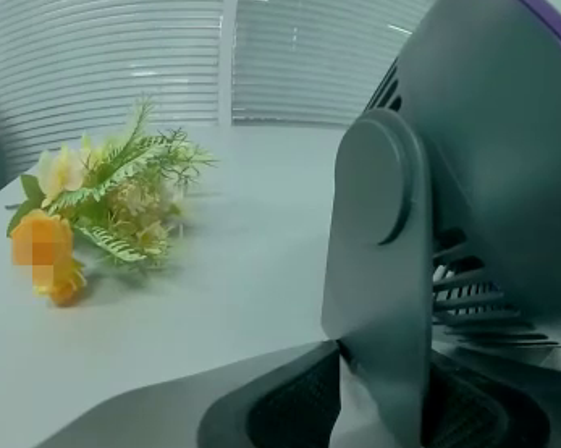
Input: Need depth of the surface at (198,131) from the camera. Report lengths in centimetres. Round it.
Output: 58 centimetres
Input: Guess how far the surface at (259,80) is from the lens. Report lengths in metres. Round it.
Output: 0.61 metres
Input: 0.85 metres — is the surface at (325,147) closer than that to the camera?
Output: Yes
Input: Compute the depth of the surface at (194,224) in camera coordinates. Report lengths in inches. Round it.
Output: 10 inches
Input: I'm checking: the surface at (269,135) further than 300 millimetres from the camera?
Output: Yes
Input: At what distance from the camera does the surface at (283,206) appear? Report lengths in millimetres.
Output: 275 millimetres
